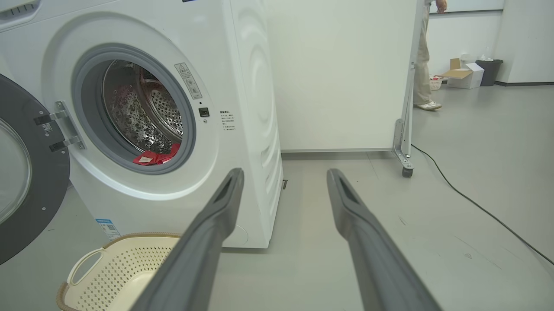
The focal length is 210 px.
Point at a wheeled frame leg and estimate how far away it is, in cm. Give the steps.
Location: (397, 144)
Endpoints: (395, 124), (406, 177)
Size in pixels = √((406 - 395)² + (177 - 124)²) = 54 px
True size ≈ 23.9 cm
Distance from the camera = focal length · true size / size in pixels = 210 · 23.9 / 54 = 92.9 cm
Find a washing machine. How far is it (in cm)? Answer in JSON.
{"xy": [135, 80], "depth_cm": 57.9}
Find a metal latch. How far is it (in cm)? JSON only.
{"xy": [60, 115], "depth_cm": 50.2}
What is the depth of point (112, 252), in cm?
56.5
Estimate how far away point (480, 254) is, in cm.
55.1
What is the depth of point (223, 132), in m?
0.47
